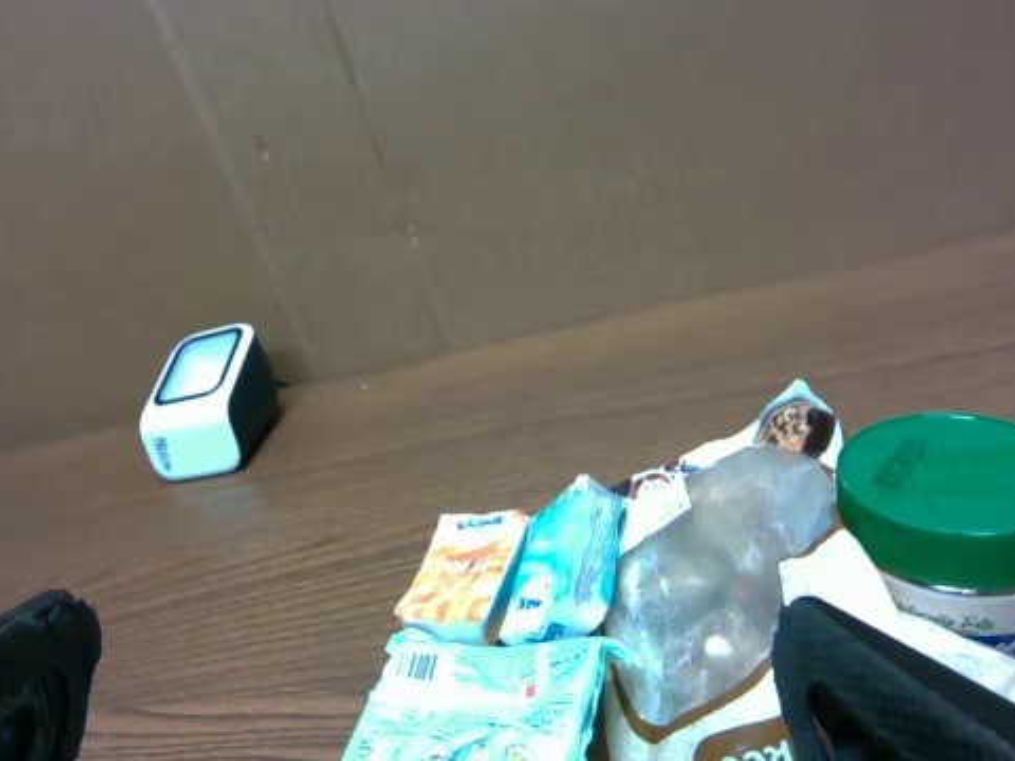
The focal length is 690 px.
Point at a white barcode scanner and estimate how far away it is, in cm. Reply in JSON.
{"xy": [208, 419], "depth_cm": 55.1}
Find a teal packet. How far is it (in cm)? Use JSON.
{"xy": [569, 557], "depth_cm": 30.5}
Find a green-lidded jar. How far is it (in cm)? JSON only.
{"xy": [958, 485], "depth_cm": 21.8}
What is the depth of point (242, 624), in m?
0.399
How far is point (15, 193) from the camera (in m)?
0.662
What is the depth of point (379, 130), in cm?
57.0
